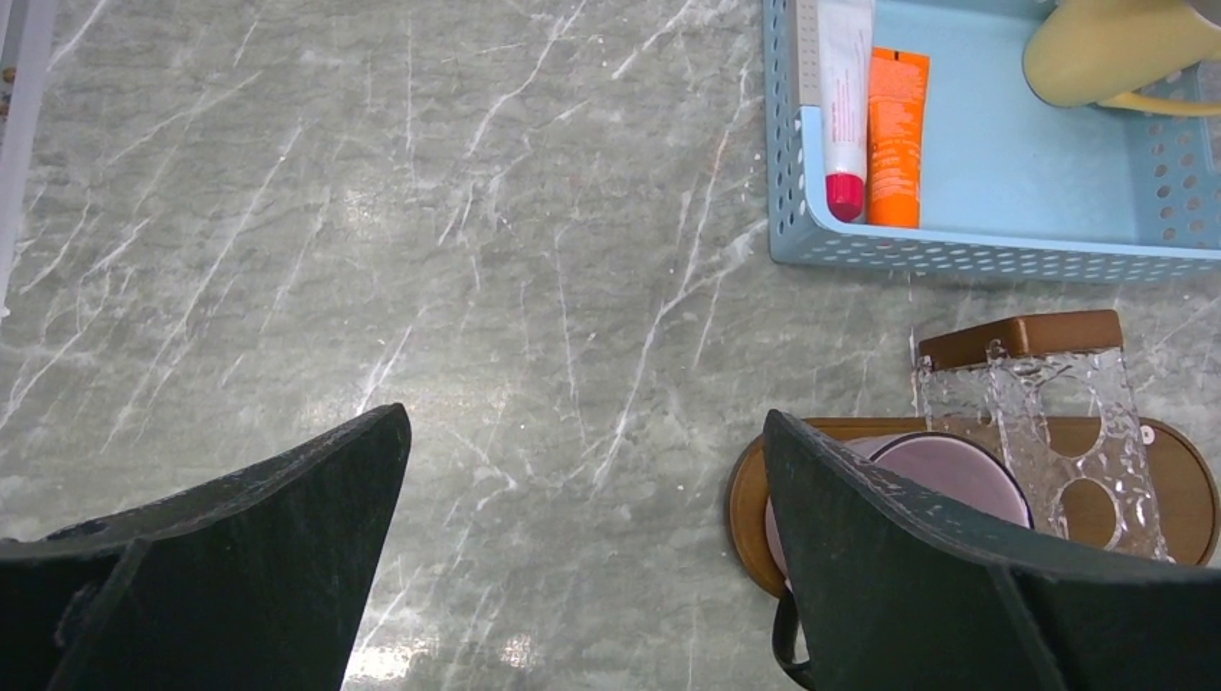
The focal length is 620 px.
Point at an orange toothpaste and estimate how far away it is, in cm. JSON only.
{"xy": [896, 137], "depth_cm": 37.9}
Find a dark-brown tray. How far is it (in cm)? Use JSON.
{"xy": [1174, 482], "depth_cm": 37.0}
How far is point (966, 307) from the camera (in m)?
0.398
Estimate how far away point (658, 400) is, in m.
0.357
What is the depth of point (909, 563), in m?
0.077
